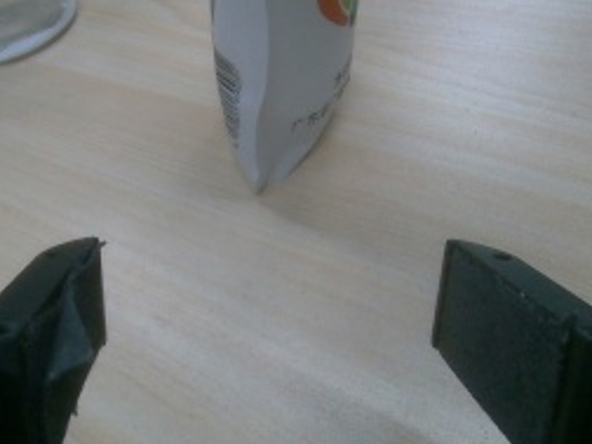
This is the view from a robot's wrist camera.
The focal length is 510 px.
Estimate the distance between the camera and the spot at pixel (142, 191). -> 20.0 cm.
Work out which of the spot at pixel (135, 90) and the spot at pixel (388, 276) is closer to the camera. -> The spot at pixel (388, 276).
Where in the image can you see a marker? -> I can't see the marker here.
